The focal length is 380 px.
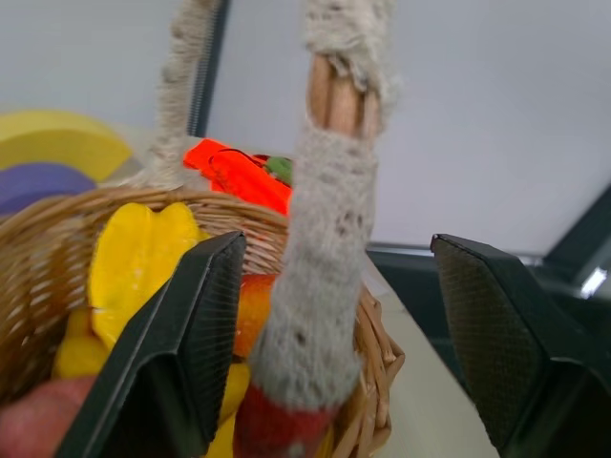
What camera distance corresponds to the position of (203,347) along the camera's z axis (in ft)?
0.22

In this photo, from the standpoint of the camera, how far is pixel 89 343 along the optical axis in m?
0.18

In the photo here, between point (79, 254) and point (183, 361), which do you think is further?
point (79, 254)

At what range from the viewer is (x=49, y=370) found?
204 millimetres

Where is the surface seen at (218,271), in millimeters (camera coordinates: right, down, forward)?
(-16, 9, 75)

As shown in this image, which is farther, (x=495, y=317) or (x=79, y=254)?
(x=79, y=254)

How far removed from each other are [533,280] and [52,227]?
0.21 meters

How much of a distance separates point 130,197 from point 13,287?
0.07 meters

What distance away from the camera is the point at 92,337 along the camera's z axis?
18.0cm

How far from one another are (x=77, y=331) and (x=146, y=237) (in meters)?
0.06

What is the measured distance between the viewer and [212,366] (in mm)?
71

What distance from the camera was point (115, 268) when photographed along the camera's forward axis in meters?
0.17

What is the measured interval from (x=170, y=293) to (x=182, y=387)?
1.7 centimetres

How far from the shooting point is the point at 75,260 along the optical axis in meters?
0.20

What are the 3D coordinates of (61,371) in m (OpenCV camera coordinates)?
(-0.111, 0.067, 0.173)

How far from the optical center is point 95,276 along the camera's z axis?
0.17 metres

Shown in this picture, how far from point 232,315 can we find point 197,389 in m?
0.02

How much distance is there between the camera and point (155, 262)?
0.18 meters

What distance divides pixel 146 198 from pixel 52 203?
4.6 centimetres

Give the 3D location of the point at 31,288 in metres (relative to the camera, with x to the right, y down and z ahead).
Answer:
(-0.136, 0.030, 0.187)

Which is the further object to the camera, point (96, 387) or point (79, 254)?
point (79, 254)
